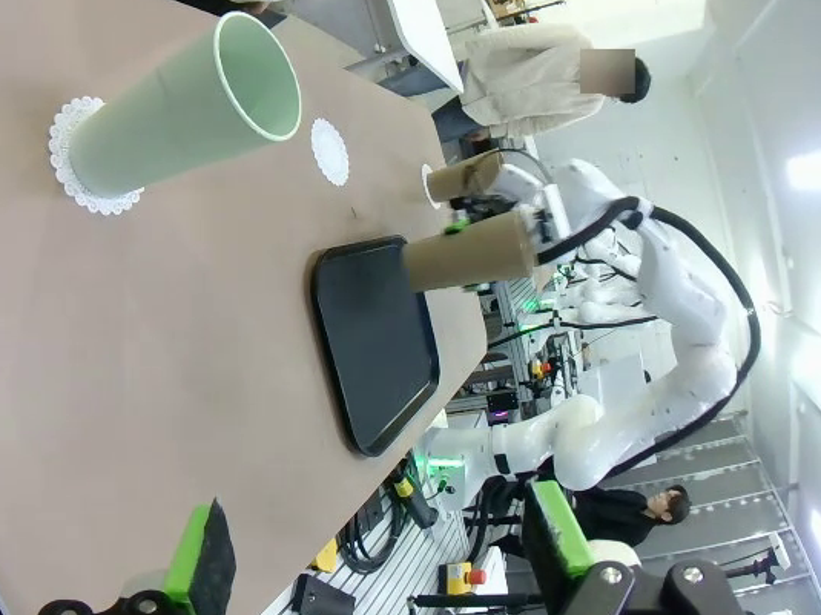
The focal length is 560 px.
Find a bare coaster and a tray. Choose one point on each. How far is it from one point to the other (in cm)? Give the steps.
Bare coaster: at (332, 151), depth: about 74.8 cm
Tray: at (376, 341), depth: about 75.3 cm
Difference in the image plane: about 26.8 cm
Depth difference = 75.3 - 74.8 = 0.5 cm
Distance = sqrt(difference in the image plane^2 + depth difference^2) = sqrt(26.8^2 + 0.5^2) = 26.8 cm
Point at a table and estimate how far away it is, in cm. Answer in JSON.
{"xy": [100, 353], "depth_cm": 36.1}
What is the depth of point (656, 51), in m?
3.689
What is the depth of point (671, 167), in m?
4.678
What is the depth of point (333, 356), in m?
0.624
